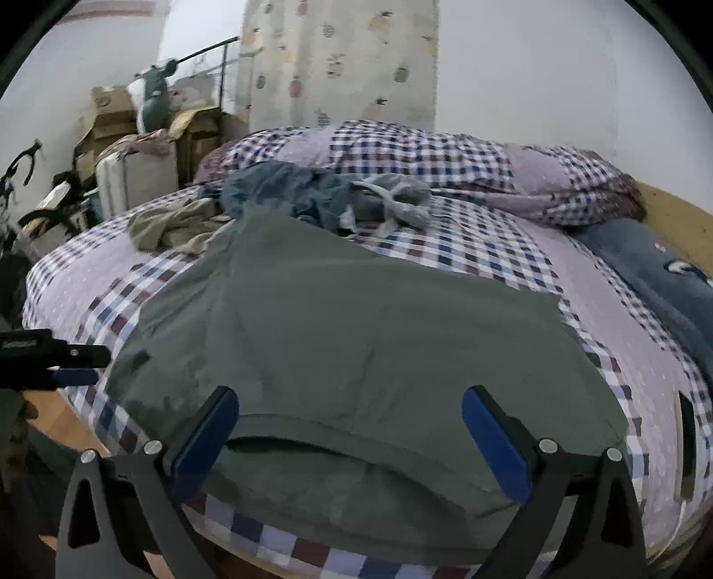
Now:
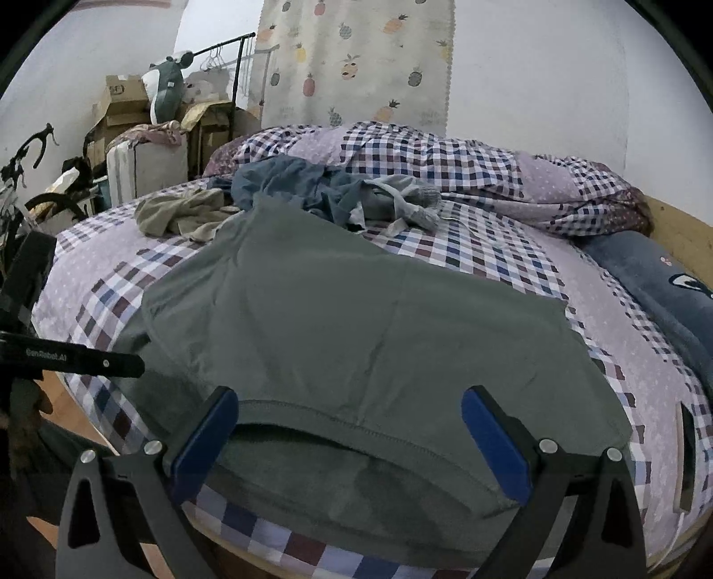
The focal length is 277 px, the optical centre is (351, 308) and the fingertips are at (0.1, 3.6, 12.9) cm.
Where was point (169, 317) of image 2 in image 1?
[166, 333]
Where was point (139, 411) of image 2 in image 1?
[142, 426]
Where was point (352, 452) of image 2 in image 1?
[349, 459]
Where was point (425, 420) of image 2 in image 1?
[419, 425]
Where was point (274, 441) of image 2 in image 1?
[273, 452]
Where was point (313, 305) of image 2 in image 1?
[305, 315]
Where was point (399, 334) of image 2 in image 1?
[391, 338]
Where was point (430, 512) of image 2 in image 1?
[427, 514]
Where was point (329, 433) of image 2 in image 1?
[325, 442]
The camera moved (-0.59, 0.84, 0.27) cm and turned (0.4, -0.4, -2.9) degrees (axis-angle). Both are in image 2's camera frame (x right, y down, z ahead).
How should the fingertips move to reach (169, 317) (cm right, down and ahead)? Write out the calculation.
Match in image 1: (166, 333)
Lens distortion: too large to triangulate
Estimated depth ≈ 21.8 cm
Right of the camera ≈ -17.0 cm
Down from the camera ≈ 0.8 cm
Offset = (right, down, depth) − fingertips = (-17.0, 0.8, 21.8) − (0.1, 3.6, 12.9) = (-17.1, -2.8, 8.9) cm
Would closing now pinch that exact spot? no
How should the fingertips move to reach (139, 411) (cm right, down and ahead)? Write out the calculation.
Match in image 1: (142, 426)
Lens distortion: too large to triangulate
Estimated depth ≈ 16.9 cm
Right of the camera ≈ -17.9 cm
Down from the camera ≈ 8.7 cm
Offset = (right, down, depth) − fingertips = (-17.9, 8.7, 16.9) − (0.1, 3.6, 12.9) = (-18.0, 5.1, 4.0) cm
Would closing now pinch that exact spot? no
